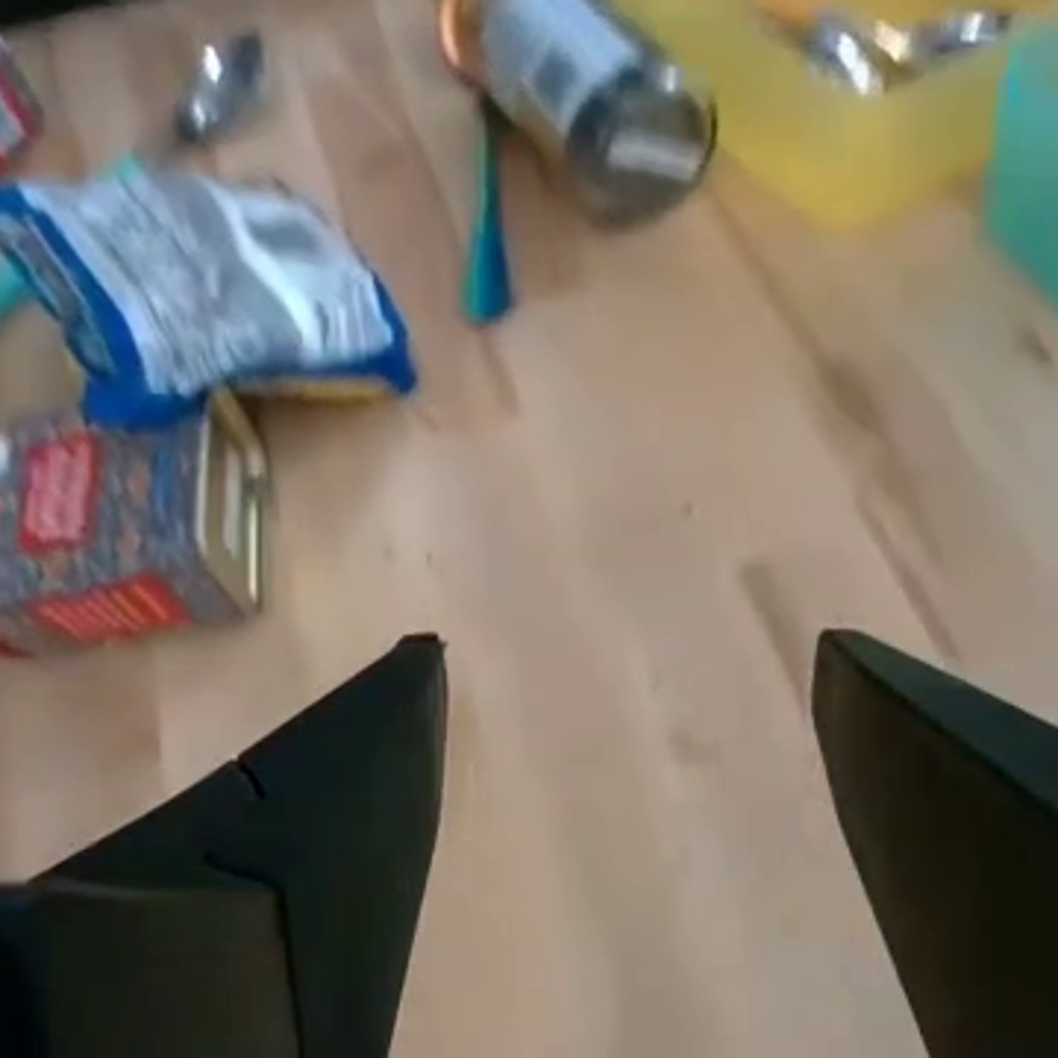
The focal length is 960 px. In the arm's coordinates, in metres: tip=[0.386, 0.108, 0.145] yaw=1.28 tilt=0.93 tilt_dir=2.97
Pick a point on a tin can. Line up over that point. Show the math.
Tin can: pixel (101, 527)
Where the gripper would land: (698, 923)
Error right in the image ≈ -0.157 m
Error up in the image ≈ 0.098 m
Image right, in the arm's axes = (cos(yaw), sin(yaw)) = (cos(1.28), sin(1.28)) = (0.287, 0.958)
Image up, in the arm's axes = (-sin(yaw), cos(yaw)) = (-0.958, 0.287)
Move = error right × image right + error up × image up = -0.157 × (0.287, 0.958) + 0.098 × (-0.958, 0.287) = (-0.139, -0.122) m
Goal = tip + move = (0.386, 0.108) + (-0.139, -0.122) = (0.247, -0.014) m
Distance to move = √((-0.139)² + (-0.122)²) = 0.185 m
Lined up to begin with (within 0.02 m)? 0.185 ≥ 0.02, so no
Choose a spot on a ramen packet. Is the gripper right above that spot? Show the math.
Ramen packet: pixel (204, 283)
Where the gripper would land: (698, 923)
Error right in the image ≈ -0.140 m
Error up in the image ≈ 0.182 m
Image right, in the arm's axes = (cos(yaw), sin(yaw)) = (cos(1.28), sin(1.28)) = (0.287, 0.958)
Image up, in the arm's axes = (-sin(yaw), cos(yaw)) = (-0.958, 0.287)
Move = error right × image right + error up × image up = -0.140 × (0.287, 0.958) + 0.182 × (-0.958, 0.287) = (-0.215, -0.082) m
Goal = tip + move = (0.386, 0.108) + (-0.215, -0.082) = (0.171, 0.026) m
Distance to move = √((-0.215)² + (-0.082)²) = 0.230 m
Lined up (within 0.02 m)? 0.230 ≥ 0.02, so no
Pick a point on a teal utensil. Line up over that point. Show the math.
Teal utensil: pixel (486, 280)
Where the gripper would land: (698, 923)
Error right in the image ≈ -0.063 m
Error up in the image ≈ 0.227 m
Image right, in the arm's axes = (cos(yaw), sin(yaw)) = (cos(1.28), sin(1.28)) = (0.287, 0.958)
Image up, in the arm's axes = (-sin(yaw), cos(yaw)) = (-0.958, 0.287)
Move = error right × image right + error up × image up = -0.063 × (0.287, 0.958) + 0.227 × (-0.958, 0.287) = (-0.236, 0.005) m
Goal = tip + move = (0.386, 0.108) + (-0.236, 0.005) = (0.150, 0.113) m
Distance to move = √((-0.236)² + 0.005²) = 0.236 m
Lined up to begin with (within 0.02 m)? 0.236 ≥ 0.02, so no
